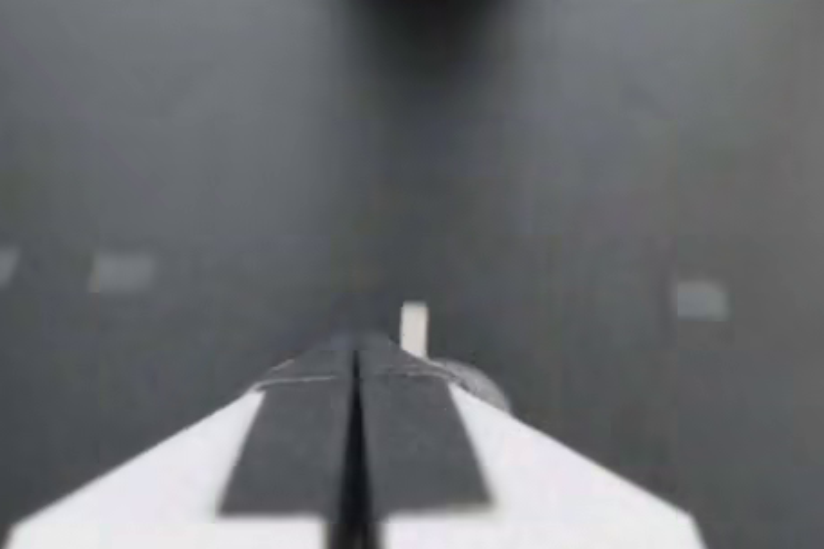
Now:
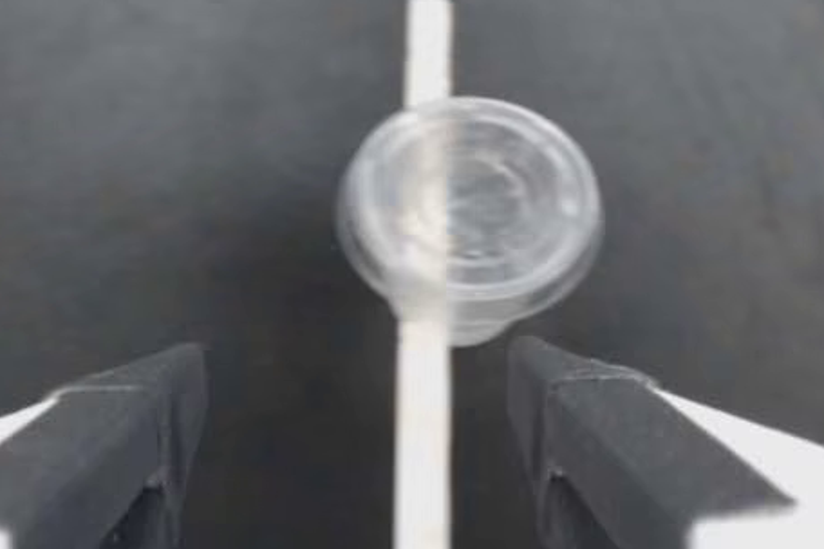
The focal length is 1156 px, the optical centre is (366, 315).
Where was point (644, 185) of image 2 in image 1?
[545, 425]
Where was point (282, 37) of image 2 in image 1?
[318, 328]
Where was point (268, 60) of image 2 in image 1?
[309, 342]
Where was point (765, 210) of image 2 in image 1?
[621, 442]
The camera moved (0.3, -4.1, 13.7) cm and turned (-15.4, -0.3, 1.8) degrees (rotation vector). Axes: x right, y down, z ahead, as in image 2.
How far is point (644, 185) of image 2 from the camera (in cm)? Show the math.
Same point in image 1: (545, 425)
Lens distortion: small
With the camera's turn undone = (545, 425) rotated by (15.4, 0.3, -1.8) degrees = (552, 106)
Disparity in x = 552 - 644 = -92 px
Pixels from centre = 552 - 366 = 186 px
Depth = (focal length * move right - pixels from centre * move ahead) / disparity = (1156 * 0.3 - 186 * 13.7) / (-92) = (346.8 - 2548.2) / (-92) = -2201.4 / (-92) = 23.9 cm
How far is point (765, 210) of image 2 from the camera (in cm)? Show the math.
Same point in image 1: (621, 442)
Lens distortion: small
With the camera's turn undone = (621, 442) rotated by (15.4, 0.3, -1.8) degrees = (628, 121)
Disparity in x = 628 - 765 = -137 px
Pixels from centre = 628 - 366 = 262 px
Depth = (focal length * move right - pixels from centre * move ahead) / disparity = (1156 * 0.3 - 262 * 13.7) / (-137) = (346.8 - 3589.4) / (-137) = -3242.6 / (-137) = 23.7 cm
